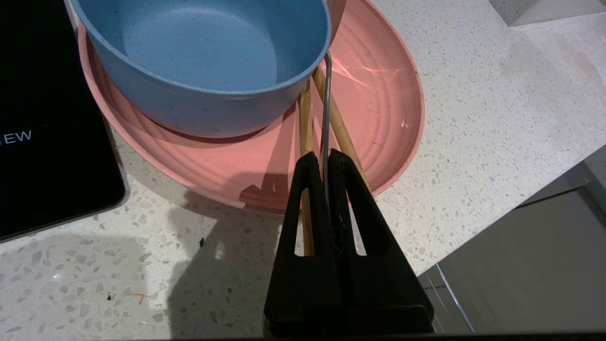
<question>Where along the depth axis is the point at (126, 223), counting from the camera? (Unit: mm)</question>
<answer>138 mm</answer>
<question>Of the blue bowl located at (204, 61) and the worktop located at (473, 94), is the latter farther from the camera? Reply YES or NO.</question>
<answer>YES</answer>
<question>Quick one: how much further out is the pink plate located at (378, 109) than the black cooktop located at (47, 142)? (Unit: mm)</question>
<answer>68 mm</answer>
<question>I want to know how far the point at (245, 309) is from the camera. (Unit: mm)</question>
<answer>141 mm</answer>
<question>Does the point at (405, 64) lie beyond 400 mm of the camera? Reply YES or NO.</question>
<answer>NO</answer>
